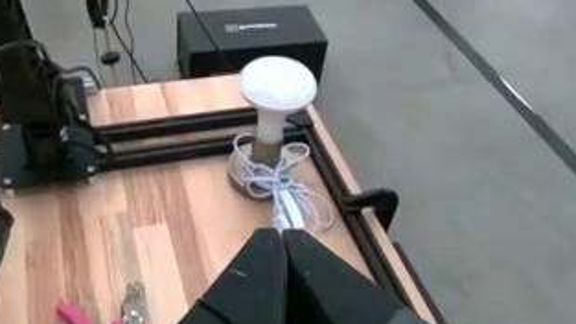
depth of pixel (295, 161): 833 millimetres
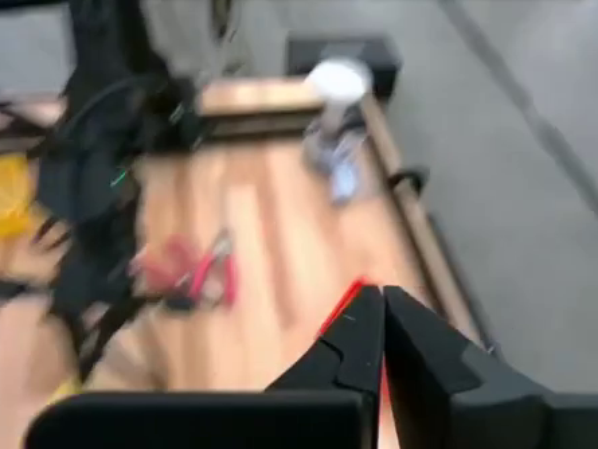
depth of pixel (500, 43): 2781 millimetres
